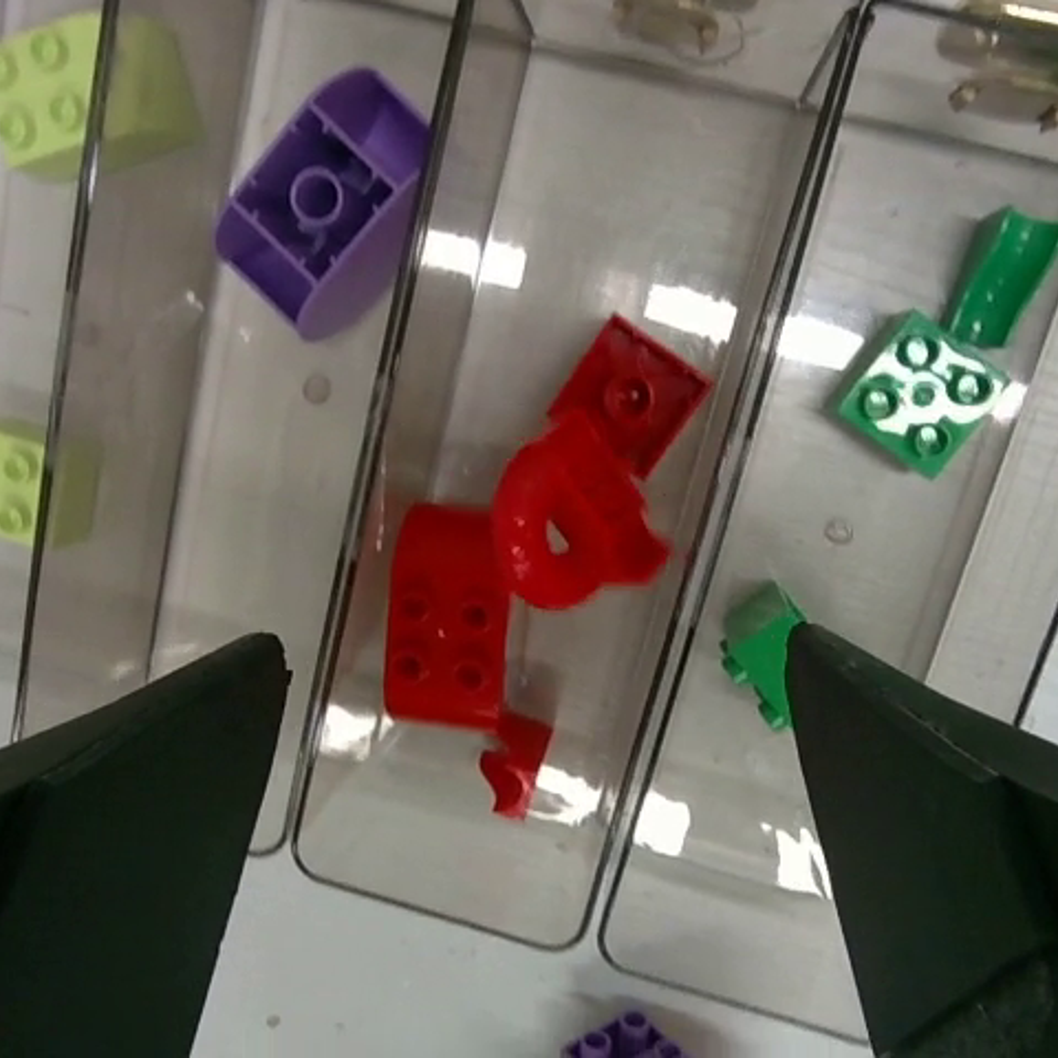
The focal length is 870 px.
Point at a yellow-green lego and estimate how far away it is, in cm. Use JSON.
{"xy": [38, 76], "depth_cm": 23.4}
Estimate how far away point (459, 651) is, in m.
0.226
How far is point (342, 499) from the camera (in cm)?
26.7
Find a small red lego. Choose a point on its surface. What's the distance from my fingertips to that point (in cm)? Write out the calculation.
Where the fingertips would meet: pixel (533, 647), depth ≈ 14.9 cm
Small red lego: pixel (450, 605), depth ≈ 22.4 cm
Ahead = object depth - fingertip depth = 22.4 - 14.9 = 7.5 cm
Right of the fingertips ≈ -2.4 cm
Down from the fingertips ≈ -0.1 cm
Total distance = sqrt(ahead^2 + right^2 + down^2) = sqrt(7.5^2 + (-2.4)^2 + (-0.1)^2) = 7.9 cm
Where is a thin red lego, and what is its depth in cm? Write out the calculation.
Position in the image: (567, 486)
Edge pixels: (523, 448), (599, 588)
Apparent span = sqrt((599 - 523)^2 + (588 - 448)^2) = 159 px
True span ≈ 4.2 cm
Distance from the camera = focal length * true span / apparent span = 870 * 4.2 / 159 = 23.0 cm
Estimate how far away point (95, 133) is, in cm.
19.6
